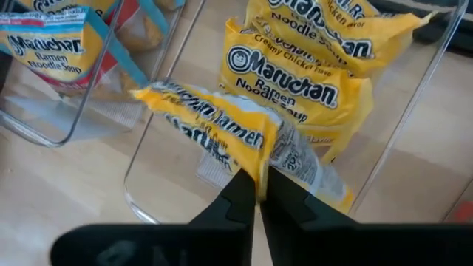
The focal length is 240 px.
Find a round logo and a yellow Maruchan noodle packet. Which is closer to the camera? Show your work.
Round logo: at (239, 54), depth ≈ 18.4 cm
Yellow Maruchan noodle packet: at (357, 37), depth ≈ 15.7 cm
Compare the depths: 15.7 < 18.4
Closer to the camera: yellow Maruchan noodle packet
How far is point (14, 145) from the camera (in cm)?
36.9
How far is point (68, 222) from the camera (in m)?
0.34
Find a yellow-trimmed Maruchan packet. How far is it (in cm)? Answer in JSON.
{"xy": [53, 41], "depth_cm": 22.7}
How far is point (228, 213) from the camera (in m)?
0.06
